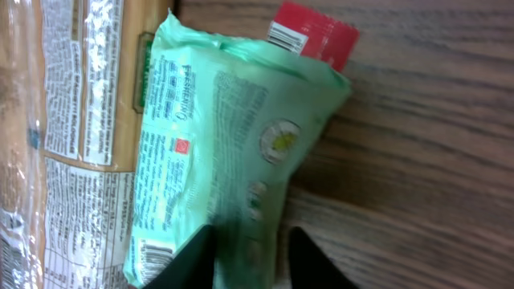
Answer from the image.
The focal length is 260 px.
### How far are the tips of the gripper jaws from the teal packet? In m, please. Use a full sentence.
The separation between the fingertips and the teal packet measures 0.049 m.

